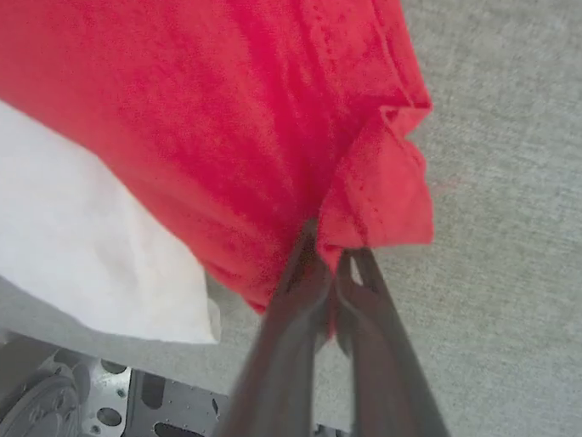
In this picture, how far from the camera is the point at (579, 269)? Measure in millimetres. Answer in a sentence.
Looking through the camera, the point at (579, 269) is about 109 mm away.
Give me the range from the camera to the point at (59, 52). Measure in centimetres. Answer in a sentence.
Measured from the camera, the point at (59, 52) is 10.0 cm away.
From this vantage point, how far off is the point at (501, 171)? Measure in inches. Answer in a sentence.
In camera coordinates, the point at (501, 171) has a depth of 4.0 in.
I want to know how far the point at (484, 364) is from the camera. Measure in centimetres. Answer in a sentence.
In this image, the depth of the point at (484, 364) is roughly 12.8 cm.
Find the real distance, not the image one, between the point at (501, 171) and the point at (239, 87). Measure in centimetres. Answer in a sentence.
The distance separating the point at (501, 171) and the point at (239, 87) is roughly 6.7 cm.
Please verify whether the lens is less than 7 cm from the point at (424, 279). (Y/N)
N
